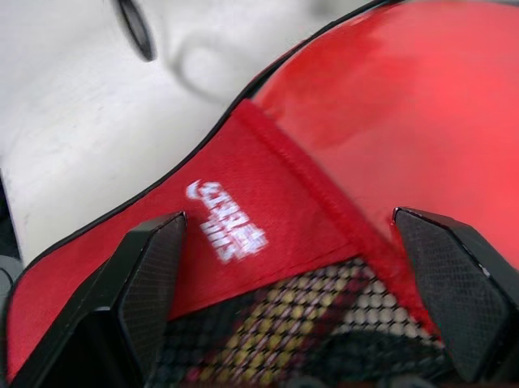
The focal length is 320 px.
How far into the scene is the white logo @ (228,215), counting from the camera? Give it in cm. around 10.6 centimetres
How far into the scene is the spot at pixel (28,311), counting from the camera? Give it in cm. around 11.1 centimetres
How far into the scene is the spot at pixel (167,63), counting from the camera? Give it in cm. around 19.6 centimetres
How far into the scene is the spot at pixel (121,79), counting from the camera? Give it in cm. around 19.8 centimetres
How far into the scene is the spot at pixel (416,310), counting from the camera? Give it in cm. around 9.0 centimetres
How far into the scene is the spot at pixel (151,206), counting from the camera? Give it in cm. around 11.6 centimetres
